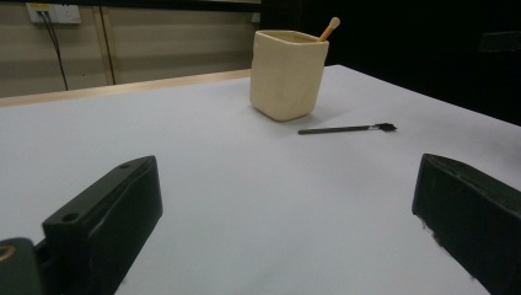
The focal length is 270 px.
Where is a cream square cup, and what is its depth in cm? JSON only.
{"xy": [285, 74], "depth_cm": 34.3}
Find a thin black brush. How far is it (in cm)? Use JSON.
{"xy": [344, 129], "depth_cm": 38.4}
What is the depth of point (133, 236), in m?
0.071
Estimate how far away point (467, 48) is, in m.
0.783
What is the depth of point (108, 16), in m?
1.239
